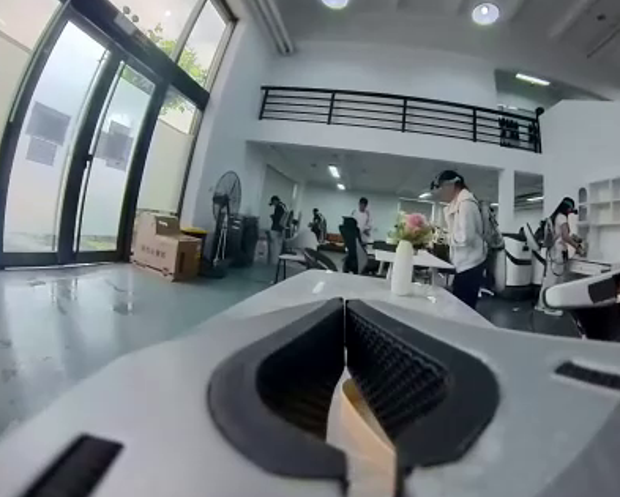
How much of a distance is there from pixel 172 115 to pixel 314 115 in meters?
2.563

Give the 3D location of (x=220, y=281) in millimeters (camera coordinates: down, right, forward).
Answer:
(443, -1133, 3048)

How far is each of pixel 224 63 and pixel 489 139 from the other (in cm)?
518.0

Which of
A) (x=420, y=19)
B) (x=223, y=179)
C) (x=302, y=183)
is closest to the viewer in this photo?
(x=223, y=179)

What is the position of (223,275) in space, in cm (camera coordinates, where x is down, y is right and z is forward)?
(39.5, -119.3, 332.7)

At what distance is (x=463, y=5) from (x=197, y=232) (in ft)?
22.244

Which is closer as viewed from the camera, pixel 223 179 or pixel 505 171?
pixel 223 179

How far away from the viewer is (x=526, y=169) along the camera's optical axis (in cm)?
320.3

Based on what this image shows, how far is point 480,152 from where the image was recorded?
3.375 meters

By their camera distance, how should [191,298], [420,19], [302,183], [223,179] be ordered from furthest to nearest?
[302,183] > [420,19] > [223,179] > [191,298]

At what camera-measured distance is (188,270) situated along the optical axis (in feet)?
9.222

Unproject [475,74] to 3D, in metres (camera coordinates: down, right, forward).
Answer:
(-3.409, 3.401, 3.288)

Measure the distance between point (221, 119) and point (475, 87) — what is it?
4.963 m

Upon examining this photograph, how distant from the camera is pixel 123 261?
271.5 centimetres

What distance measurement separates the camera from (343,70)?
12.714 ft

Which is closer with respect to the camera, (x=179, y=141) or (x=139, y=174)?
(x=139, y=174)

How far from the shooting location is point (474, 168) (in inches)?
140.52

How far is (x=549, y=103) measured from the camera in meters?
3.703

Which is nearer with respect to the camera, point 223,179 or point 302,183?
point 223,179

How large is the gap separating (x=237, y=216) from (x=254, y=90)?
8.461 ft

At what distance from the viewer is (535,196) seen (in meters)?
4.315

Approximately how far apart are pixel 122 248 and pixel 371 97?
4731mm

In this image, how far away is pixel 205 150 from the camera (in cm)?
329.9
